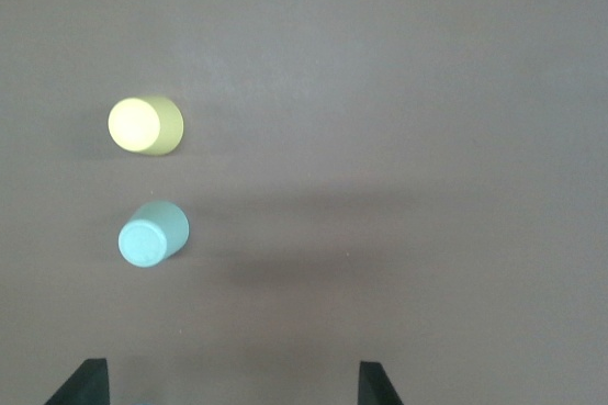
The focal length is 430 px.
From the camera's view, the hand is located, with respect to the grey-green cup at (x=153, y=234), on the right.
To sit at the horizontal centre of the frame, the yellow cup at (x=145, y=125) should move right.
The vertical direction in the image that takes the gripper away from the yellow cup at (x=145, y=125) is down.
The vertical direction in the picture that takes the yellow cup at (x=145, y=125) to the grey-green cup at (x=153, y=234) is down.
